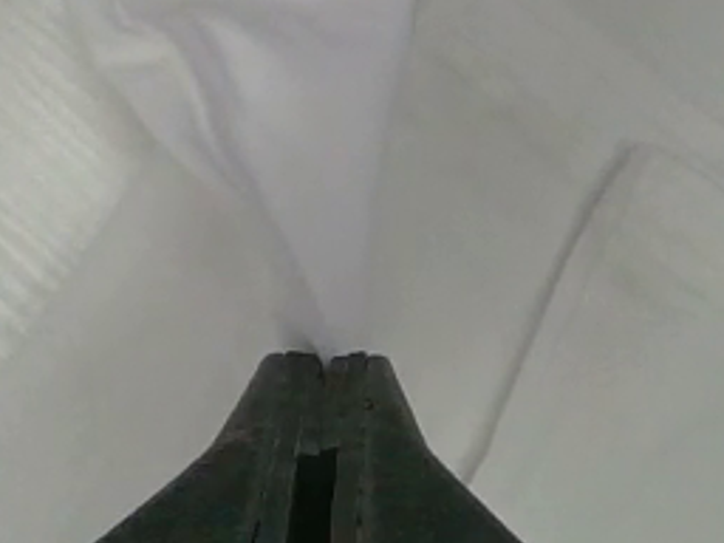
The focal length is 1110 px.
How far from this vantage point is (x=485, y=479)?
0.789 feet

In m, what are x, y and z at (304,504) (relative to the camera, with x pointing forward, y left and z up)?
(0.094, 0.005, -0.019)

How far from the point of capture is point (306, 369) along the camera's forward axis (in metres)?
0.135

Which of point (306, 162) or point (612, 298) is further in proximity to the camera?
point (612, 298)

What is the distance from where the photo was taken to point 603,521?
0.806 feet

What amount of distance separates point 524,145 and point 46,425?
0.379 ft

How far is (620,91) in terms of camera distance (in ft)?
0.800

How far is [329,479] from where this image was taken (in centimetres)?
9.8

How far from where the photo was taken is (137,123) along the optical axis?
8.89 inches

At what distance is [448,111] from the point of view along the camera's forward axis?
0.237 meters

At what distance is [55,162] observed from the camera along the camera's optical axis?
223 millimetres

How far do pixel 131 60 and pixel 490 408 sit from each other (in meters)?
0.104

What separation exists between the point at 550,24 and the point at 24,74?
0.365ft

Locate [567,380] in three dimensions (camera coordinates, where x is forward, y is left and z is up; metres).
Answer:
(0.243, -0.045, -0.024)

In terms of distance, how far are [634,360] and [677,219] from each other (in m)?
0.033

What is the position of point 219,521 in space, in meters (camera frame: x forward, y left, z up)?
(0.089, 0.011, -0.020)

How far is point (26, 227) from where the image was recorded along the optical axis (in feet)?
0.730

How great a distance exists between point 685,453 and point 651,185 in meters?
0.061

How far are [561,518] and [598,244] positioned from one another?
6.1 centimetres
